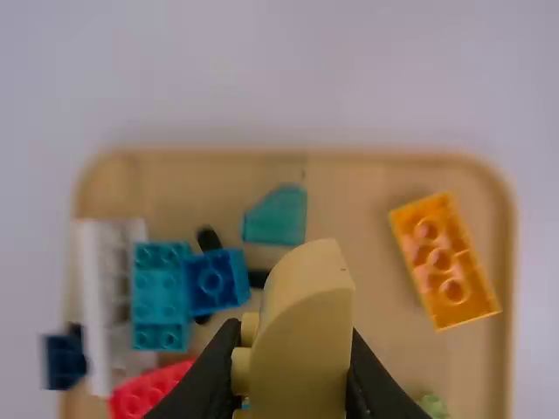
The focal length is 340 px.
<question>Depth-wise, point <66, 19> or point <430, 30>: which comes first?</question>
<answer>point <430, 30></answer>
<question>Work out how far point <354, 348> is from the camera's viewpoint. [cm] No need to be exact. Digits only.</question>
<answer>7</answer>
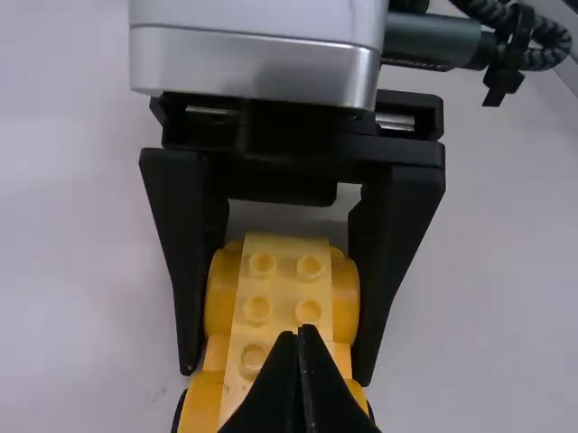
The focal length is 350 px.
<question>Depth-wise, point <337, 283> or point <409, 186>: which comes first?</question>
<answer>point <409, 186></answer>
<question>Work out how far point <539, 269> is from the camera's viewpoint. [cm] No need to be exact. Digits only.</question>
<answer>18</answer>
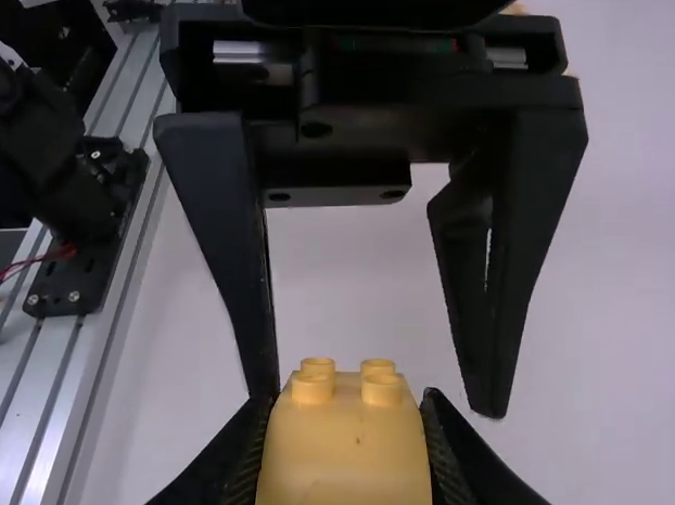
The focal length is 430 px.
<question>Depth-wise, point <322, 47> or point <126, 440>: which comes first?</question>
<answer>point <322, 47></answer>
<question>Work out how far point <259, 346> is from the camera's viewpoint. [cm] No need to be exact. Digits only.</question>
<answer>10</answer>
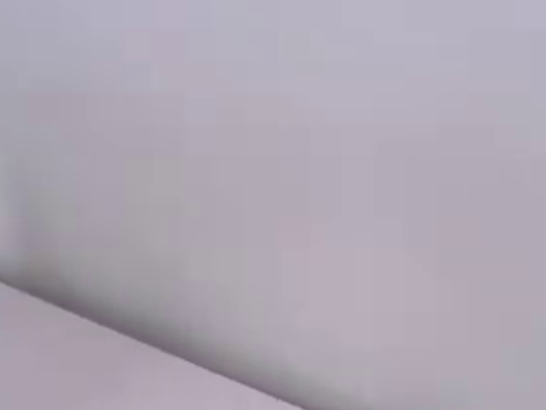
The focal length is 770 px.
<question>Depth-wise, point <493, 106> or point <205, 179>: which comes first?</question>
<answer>point <493, 106></answer>
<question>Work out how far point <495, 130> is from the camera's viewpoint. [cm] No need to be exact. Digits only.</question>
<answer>45</answer>
